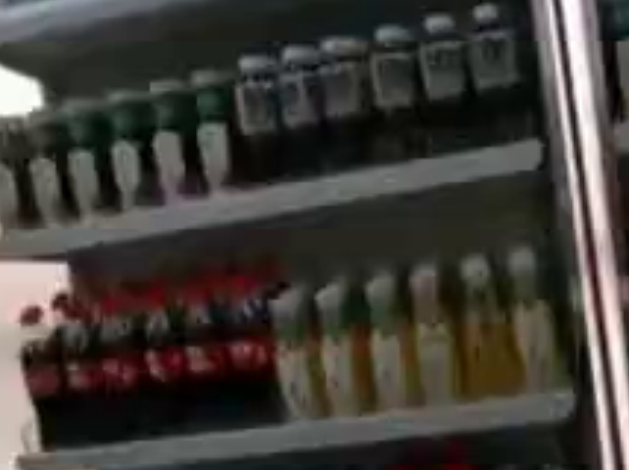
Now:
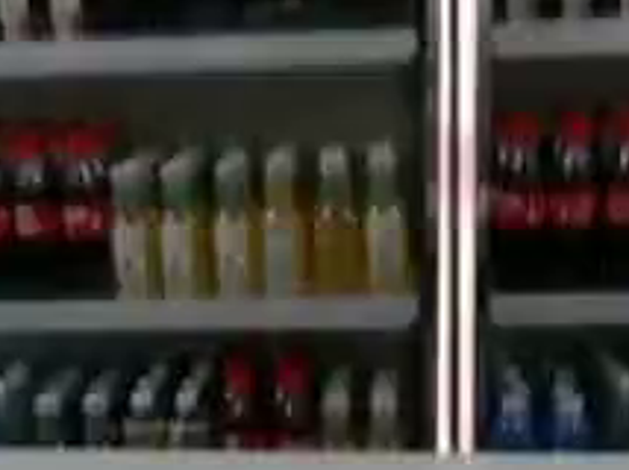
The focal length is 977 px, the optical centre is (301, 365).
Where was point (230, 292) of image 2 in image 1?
[391, 403]
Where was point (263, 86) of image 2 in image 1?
[399, 211]
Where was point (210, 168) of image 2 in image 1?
[360, 290]
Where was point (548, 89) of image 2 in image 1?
out of view
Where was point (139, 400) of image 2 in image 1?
out of view
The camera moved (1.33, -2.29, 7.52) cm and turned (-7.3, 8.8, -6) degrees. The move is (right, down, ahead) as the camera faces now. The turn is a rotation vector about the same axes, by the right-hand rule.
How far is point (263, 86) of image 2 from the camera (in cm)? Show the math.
In image 1: (399, 211)
Lens distortion: small
Corrected for the turn = (399, 211) rotated by (7.3, -8.8, 6) degrees = (272, 85)
Shift in x = 272 - 263 = 9 px, too small to triangulate
Depth ≈ 164.5 cm
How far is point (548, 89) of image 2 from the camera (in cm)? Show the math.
In image 1: out of view, so can't triangulate
Depth ≈ 156.1 cm
